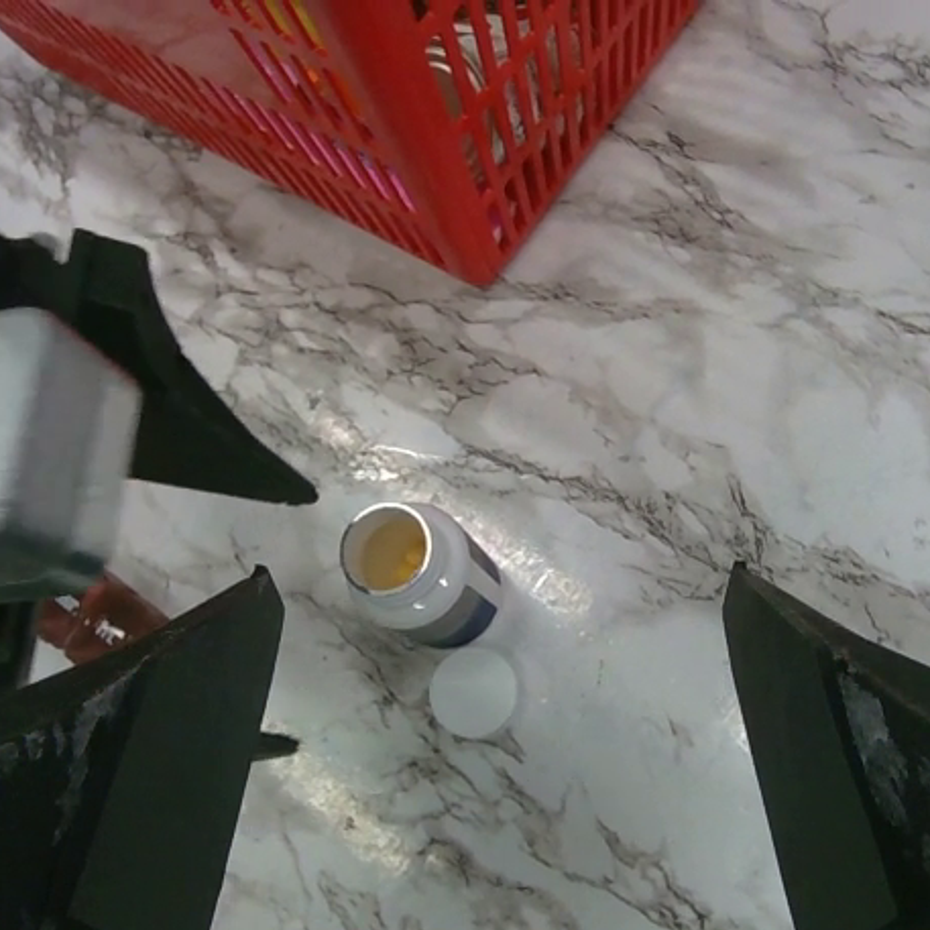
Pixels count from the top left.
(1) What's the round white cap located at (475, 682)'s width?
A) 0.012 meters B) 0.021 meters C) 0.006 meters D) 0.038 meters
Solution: D
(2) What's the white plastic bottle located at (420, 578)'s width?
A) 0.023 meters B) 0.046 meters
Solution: B
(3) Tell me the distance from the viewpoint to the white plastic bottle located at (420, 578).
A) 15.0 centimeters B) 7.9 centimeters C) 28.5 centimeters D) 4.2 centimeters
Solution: C
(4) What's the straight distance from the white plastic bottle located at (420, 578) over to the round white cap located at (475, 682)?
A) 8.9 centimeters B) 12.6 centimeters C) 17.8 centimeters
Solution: A
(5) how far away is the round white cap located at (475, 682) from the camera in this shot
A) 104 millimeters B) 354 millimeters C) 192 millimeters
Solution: B
